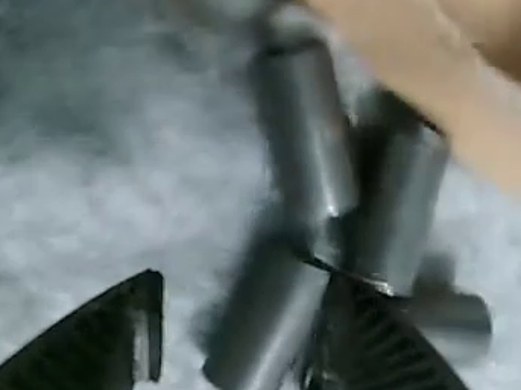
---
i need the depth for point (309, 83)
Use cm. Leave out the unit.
14.2
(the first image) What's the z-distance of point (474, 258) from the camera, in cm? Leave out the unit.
18.1
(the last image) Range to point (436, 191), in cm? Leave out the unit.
15.9
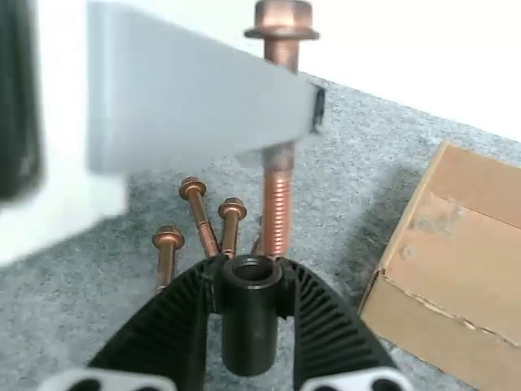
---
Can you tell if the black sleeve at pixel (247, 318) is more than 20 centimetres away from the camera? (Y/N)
N
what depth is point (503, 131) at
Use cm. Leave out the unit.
40.9
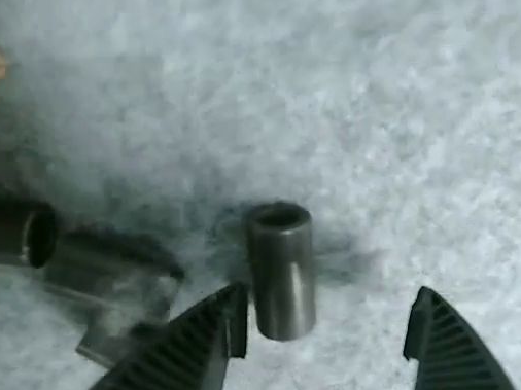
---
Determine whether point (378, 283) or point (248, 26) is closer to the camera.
point (248, 26)
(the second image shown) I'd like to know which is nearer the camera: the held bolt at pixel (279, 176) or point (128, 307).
held bolt at pixel (279, 176)
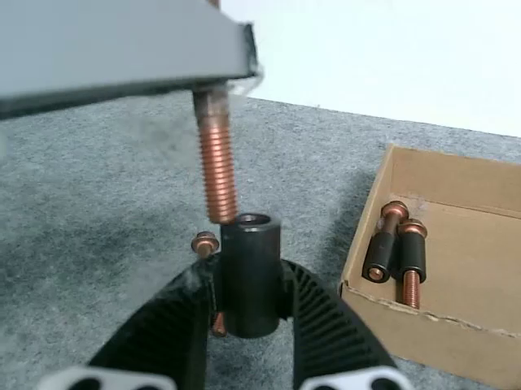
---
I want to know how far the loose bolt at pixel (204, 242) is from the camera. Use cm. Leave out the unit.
27.0
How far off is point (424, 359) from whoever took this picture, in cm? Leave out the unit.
19.6
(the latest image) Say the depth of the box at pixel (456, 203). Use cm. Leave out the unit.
30.3
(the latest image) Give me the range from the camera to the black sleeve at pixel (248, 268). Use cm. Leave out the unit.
11.1
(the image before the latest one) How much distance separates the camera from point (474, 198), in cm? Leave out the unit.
12.3
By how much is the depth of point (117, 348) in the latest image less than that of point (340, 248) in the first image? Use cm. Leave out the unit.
7.8
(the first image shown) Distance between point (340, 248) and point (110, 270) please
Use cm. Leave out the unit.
5.2
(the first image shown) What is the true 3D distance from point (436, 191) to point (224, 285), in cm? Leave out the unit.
5.3
